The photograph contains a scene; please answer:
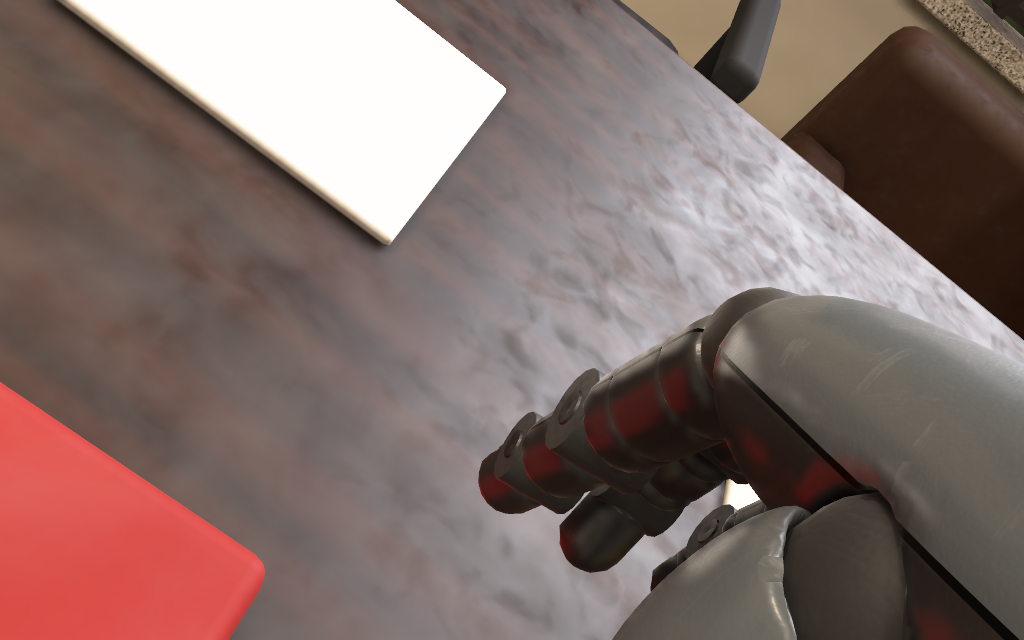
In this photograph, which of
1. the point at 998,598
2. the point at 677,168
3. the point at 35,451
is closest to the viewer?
the point at 998,598

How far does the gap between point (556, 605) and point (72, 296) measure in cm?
25.0

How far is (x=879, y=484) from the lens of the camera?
0.085 metres

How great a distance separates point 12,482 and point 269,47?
1.086ft

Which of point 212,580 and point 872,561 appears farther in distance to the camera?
point 212,580

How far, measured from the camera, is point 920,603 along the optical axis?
2.88 inches

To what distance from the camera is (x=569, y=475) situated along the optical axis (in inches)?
7.07

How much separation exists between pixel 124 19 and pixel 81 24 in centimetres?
2.1

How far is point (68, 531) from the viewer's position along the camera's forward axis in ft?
0.929

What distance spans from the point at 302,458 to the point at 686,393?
29.7 cm

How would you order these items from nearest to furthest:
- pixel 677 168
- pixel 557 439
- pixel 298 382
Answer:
pixel 557 439 < pixel 298 382 < pixel 677 168

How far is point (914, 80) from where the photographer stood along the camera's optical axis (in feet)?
6.266

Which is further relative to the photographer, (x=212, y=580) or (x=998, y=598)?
(x=212, y=580)

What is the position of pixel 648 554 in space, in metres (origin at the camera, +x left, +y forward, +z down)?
(-0.070, 0.492, 0.120)

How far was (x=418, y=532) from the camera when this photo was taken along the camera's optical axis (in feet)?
1.388

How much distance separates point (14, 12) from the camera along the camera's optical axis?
18.38 inches

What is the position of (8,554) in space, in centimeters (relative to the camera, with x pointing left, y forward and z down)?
(14.2, 27.1, 6.6)

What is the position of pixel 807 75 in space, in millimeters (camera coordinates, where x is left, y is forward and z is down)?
(-818, 2662, -677)

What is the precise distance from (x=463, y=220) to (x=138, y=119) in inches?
7.27

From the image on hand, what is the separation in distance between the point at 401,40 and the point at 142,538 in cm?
41.2

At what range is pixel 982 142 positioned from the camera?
1.939 metres

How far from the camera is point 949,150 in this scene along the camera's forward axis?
1969 millimetres

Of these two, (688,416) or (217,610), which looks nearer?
(688,416)
